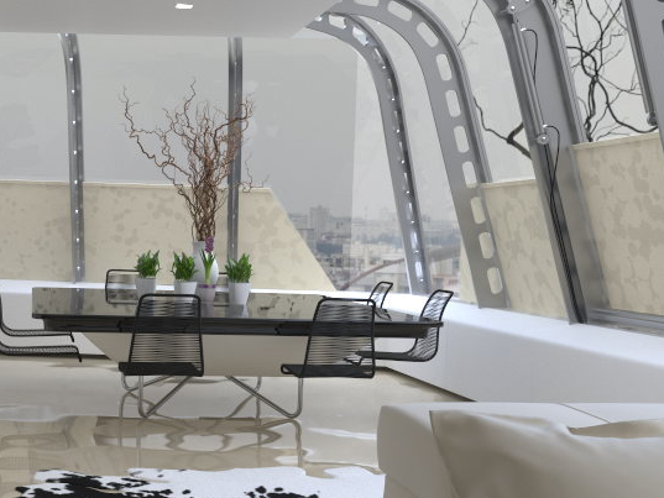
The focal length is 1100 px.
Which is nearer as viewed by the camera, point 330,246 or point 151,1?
point 151,1

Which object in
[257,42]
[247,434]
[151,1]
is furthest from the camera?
[257,42]

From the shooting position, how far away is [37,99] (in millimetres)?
10451

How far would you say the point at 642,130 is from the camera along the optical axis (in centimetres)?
675

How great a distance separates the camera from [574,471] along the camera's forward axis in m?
1.93

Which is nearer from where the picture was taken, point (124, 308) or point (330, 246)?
point (124, 308)

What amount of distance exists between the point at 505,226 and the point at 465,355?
3.49ft

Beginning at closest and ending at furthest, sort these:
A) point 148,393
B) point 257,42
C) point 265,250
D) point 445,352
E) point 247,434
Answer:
point 247,434 → point 148,393 → point 445,352 → point 257,42 → point 265,250

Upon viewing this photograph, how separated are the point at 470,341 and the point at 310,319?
93.0 inches

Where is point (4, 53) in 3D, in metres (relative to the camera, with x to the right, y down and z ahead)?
(-3.12, -1.87, 10.27)

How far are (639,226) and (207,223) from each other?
2987mm

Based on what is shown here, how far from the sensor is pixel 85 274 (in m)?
10.9

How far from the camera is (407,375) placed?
10.4 metres

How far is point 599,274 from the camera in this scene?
754 cm

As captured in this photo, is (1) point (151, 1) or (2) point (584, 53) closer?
(2) point (584, 53)

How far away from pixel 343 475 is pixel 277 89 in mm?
5486

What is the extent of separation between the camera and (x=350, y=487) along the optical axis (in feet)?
17.9

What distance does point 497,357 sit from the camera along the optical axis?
26.5ft

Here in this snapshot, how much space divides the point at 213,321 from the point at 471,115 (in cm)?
350

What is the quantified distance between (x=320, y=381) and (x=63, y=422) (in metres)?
3.12

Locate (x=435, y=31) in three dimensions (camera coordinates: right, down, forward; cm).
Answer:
(82, -174, 893)

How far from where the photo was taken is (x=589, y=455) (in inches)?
76.9

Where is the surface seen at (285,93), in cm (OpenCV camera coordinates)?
(-45, -148, 1048)
